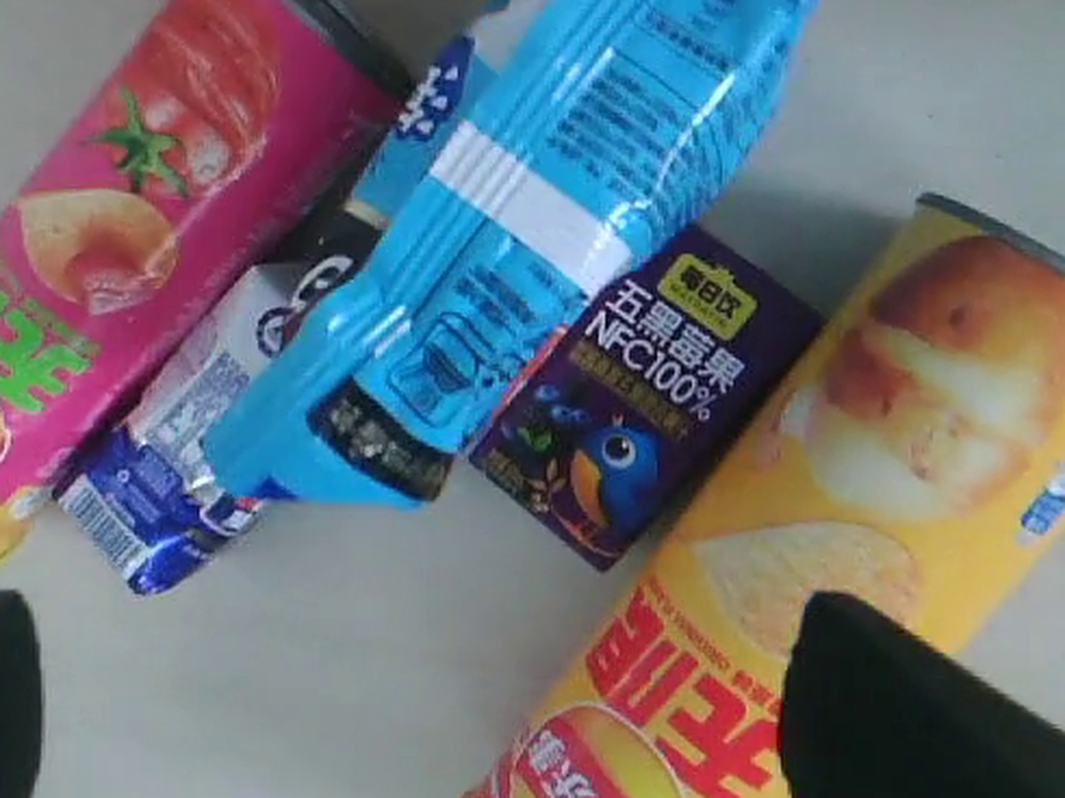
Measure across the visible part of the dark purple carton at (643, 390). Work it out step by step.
Physical size: about 8.7 cm
Edges: (538, 516), (749, 265)
Size in the image = sqrt((749 - 538)^2 + (516 - 265)^2) = 328 px
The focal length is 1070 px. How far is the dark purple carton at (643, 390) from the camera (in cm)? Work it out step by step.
Depth = focal length * physical size / size in the image = 1070 * 8.7 / 328 = 28.4 cm
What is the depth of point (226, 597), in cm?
36.6
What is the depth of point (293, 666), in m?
0.359
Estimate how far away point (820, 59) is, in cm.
28.3
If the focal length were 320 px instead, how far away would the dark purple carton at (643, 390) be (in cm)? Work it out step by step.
Depth = focal length * physical size / size in the image = 320 * 8.7 / 328 = 8.5 cm
